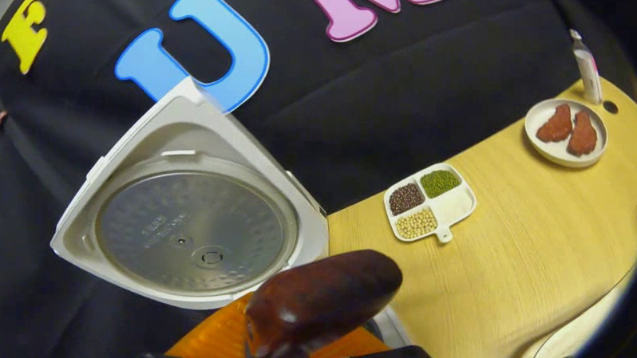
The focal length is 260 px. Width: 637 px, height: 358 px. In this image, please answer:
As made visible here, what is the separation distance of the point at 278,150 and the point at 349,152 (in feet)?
0.510

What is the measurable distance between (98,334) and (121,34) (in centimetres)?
101.8

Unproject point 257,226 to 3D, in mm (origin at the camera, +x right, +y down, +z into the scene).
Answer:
(-53, 48, 218)

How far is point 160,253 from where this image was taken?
193 millimetres

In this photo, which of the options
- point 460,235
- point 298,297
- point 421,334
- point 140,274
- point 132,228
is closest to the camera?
point 298,297

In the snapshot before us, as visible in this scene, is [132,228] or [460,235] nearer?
[132,228]

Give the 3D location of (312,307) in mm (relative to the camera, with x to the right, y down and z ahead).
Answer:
(0, 45, 69)

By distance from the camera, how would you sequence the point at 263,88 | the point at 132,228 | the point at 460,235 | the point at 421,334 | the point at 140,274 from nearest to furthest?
the point at 132,228 < the point at 140,274 < the point at 421,334 < the point at 460,235 < the point at 263,88

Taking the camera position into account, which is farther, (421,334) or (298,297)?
(421,334)

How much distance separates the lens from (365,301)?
0.075m

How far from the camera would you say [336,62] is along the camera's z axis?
17.69 inches

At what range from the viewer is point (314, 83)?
47.0 cm

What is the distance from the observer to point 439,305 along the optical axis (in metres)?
0.291

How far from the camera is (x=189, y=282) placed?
0.758 feet

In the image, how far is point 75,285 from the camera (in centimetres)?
47.7

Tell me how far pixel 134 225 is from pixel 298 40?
44.5 centimetres

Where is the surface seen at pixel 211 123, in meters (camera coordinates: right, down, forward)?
(-0.066, -0.040, 0.146)

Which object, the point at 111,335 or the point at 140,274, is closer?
the point at 140,274

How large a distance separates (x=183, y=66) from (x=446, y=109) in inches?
22.82

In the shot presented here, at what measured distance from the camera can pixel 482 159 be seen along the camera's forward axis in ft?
1.449

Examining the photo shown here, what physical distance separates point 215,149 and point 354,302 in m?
0.139

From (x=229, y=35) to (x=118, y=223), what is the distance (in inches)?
17.17

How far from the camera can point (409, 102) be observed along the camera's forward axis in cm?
50.0
